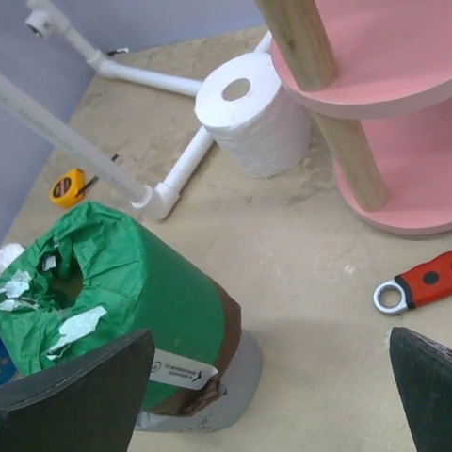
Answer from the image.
<question>Suppose the image is mirrored top-to-bottom; is the white roll at (x=257, y=124) then positioned lower in it than the green roll at (x=99, y=272)?</question>
<answer>yes</answer>
<question>Cutting the print down the middle and keeping only the right piece, would you still have most of the green roll at (x=99, y=272)?</question>
<answer>no</answer>
<question>Would the green roll at (x=99, y=272) survive a crop that discards everything to the right of the gripper?</question>
<answer>yes</answer>
